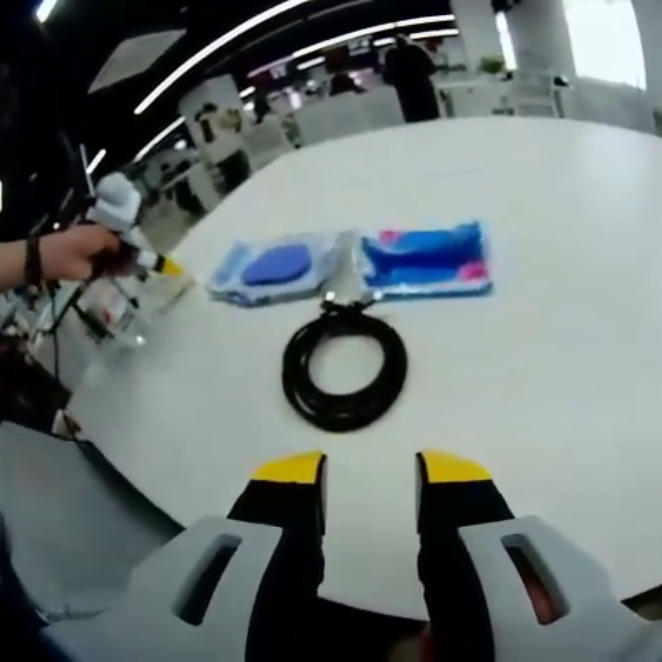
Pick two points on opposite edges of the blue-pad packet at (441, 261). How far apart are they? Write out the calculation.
Physical size ≈ 13.4 cm
Opposite edges: (358, 270), (489, 256)
Apparent size = √((489 − 358)² + (270 − 256)²) = 132 px
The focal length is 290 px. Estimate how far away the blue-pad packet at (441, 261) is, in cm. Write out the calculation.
Distance = focal length × physical size ÷ apparent size = 290 × 13.4 ÷ 132 = 29.4 cm
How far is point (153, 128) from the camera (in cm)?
302.1
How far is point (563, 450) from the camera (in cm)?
14.2
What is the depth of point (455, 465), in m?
0.088
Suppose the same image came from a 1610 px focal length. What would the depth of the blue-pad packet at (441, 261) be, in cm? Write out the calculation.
Distance = focal length × physical size ÷ apparent size = 1610 × 13.4 ÷ 132 = 163.4 cm
